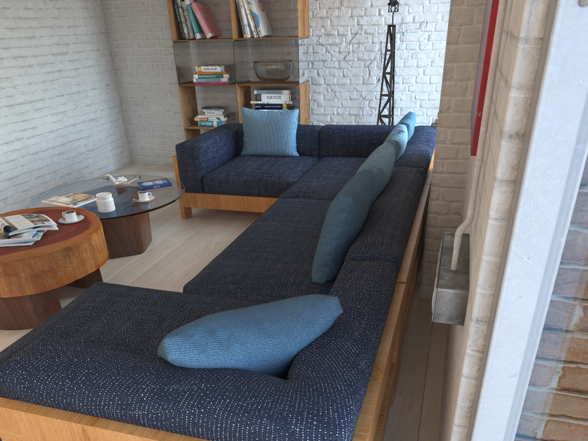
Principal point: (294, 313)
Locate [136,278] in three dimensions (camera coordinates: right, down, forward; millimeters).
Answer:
(-1056, -238, 3353)

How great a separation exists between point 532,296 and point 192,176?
11.8 feet

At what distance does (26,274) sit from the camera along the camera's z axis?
2.58m

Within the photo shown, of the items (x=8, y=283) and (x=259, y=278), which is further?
(x=8, y=283)

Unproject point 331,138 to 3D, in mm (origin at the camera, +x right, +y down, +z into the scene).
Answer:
(332, -1549, 4412)

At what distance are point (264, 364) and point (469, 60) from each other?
1840 millimetres

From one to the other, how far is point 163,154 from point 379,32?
2843 millimetres

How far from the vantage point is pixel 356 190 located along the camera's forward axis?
2173 mm

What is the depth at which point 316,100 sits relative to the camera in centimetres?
527

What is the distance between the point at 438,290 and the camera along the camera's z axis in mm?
1246

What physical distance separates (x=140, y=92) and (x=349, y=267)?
16.3 feet

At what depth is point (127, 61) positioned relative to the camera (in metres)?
5.66

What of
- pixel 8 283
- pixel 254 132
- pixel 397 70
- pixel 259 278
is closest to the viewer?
pixel 259 278

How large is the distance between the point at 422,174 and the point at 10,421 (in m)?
2.54

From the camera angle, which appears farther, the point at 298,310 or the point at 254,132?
the point at 254,132

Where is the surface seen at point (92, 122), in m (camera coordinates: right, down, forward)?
(-2.21, -2.10, 5.49)

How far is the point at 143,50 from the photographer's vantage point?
555cm

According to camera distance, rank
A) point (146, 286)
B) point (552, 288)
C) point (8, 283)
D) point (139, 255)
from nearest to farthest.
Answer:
point (552, 288), point (8, 283), point (146, 286), point (139, 255)

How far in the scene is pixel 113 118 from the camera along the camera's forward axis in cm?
581

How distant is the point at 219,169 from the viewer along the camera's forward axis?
4.15 m

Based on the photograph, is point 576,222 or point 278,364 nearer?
point 576,222

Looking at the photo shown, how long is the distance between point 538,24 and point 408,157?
8.59 ft

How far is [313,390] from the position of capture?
4.12 feet
